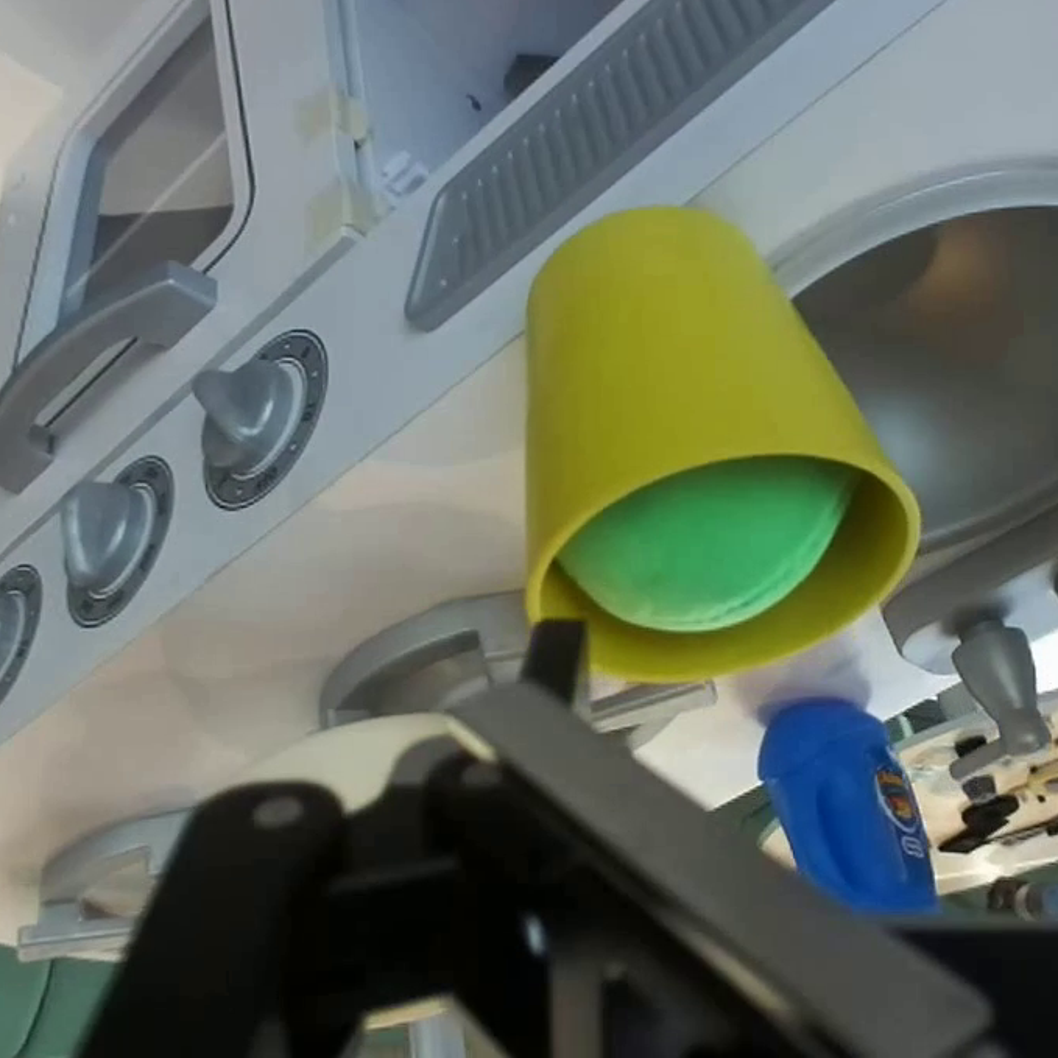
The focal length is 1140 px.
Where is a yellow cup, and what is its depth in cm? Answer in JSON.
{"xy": [681, 377], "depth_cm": 20.4}
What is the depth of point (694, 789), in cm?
51.6
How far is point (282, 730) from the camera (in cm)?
39.0
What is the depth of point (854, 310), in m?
0.314
